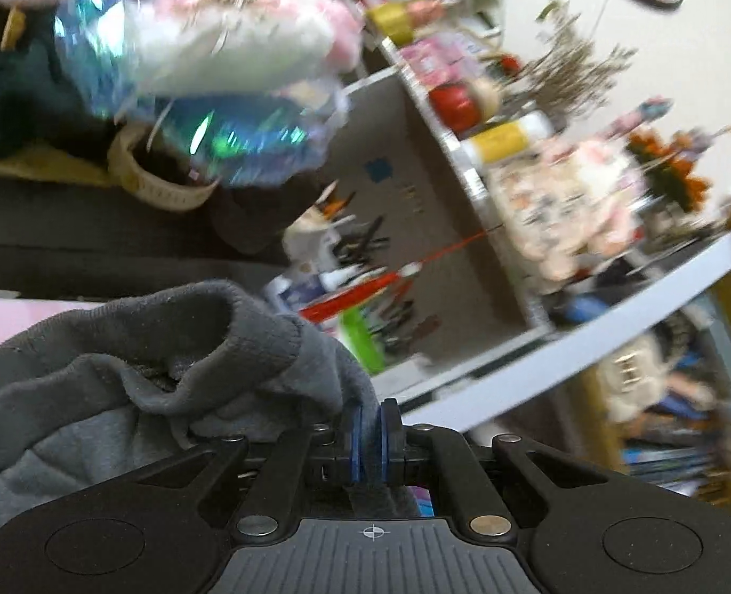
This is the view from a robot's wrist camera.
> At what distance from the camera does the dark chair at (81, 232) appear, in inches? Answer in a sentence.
The camera is separated from the dark chair at (81, 232) by 7.5 in.
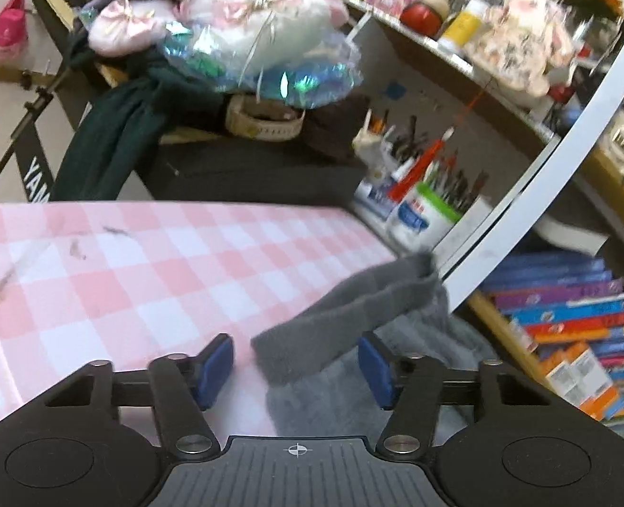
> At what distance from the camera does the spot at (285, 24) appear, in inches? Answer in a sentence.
The camera is separated from the spot at (285, 24) by 11.9 in.
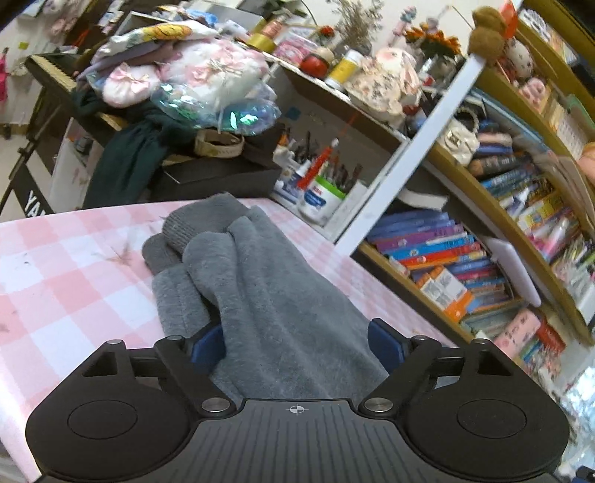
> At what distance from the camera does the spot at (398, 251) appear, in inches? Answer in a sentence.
The camera is separated from the spot at (398, 251) by 25.4 in.
